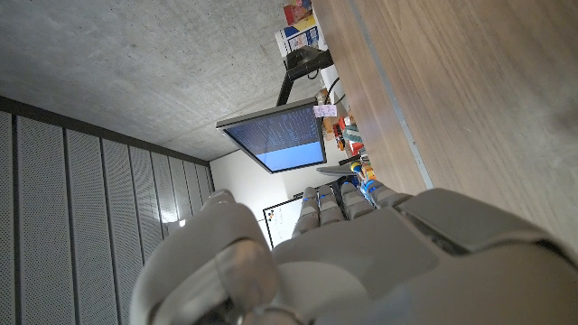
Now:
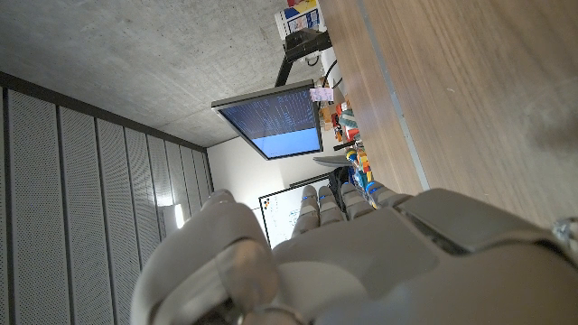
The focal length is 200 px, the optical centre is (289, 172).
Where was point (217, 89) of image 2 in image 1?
[219, 105]
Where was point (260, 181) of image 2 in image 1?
[264, 193]
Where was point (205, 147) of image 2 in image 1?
[208, 161]
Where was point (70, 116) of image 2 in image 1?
[76, 138]
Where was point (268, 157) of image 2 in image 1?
[272, 171]
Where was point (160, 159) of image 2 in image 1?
[163, 173]
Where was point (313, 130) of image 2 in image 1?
[317, 143]
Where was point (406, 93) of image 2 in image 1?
[417, 123]
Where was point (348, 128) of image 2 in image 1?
[352, 142]
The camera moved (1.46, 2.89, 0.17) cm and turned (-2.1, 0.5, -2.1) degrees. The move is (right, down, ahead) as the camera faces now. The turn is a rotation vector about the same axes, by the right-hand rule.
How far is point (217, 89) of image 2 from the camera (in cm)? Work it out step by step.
Match in image 1: (219, 105)
Lens distortion: small, but non-square pixels can throw off triangulation
Depth by eye ~ 168.2 cm
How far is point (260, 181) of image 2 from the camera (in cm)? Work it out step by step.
Match in image 1: (264, 193)
Lens distortion: small
Corrected for the turn = (264, 193) rotated by (2.1, -0.5, 2.1) degrees = (262, 185)
Disparity in y = 185 - 181 = 4 px, too small to triangulate
Depth by eye ~ 258.7 cm
